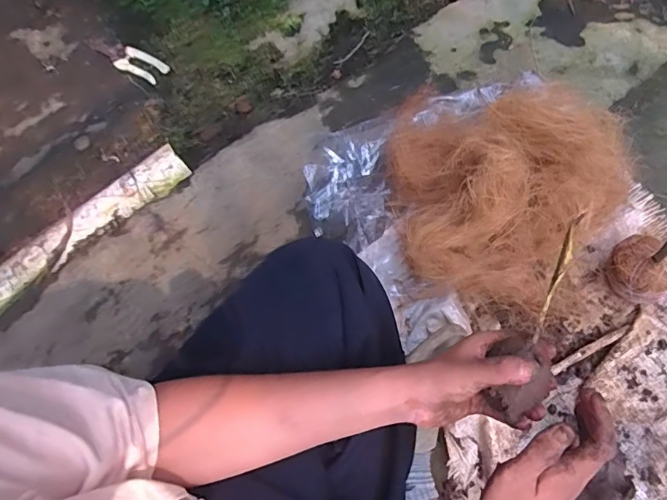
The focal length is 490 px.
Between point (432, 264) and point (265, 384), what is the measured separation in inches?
11.78

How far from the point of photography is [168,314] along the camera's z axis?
76.9 centimetres

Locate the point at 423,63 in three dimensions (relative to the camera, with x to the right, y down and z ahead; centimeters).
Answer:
(16.8, -34.1, 87.8)

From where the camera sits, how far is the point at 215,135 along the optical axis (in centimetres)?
100.8

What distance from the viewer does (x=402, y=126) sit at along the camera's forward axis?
2.522 feet

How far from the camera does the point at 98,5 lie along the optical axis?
3.413 ft

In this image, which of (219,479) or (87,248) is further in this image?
(87,248)

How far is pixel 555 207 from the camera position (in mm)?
598

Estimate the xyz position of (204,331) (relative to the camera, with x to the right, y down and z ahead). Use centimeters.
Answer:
(-12.5, 8.3, 51.8)

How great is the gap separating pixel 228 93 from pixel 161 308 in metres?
0.452

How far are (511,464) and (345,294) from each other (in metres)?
0.231

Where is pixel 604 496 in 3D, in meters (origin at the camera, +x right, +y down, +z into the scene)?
(0.307, 0.281, 0.504)

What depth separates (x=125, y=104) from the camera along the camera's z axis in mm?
939

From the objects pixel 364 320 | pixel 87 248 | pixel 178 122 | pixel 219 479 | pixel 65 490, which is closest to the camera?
pixel 65 490

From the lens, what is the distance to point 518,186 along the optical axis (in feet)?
2.006

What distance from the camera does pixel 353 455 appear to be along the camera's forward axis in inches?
19.16

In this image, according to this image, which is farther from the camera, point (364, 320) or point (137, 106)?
point (137, 106)

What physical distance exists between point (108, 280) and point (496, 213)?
59.8 centimetres

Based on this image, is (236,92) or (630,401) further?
(236,92)

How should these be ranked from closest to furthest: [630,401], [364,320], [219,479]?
1. [219,479]
2. [364,320]
3. [630,401]

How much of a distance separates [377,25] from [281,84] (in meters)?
0.245

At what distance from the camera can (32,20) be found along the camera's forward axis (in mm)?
1054

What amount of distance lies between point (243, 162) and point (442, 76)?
38.2cm
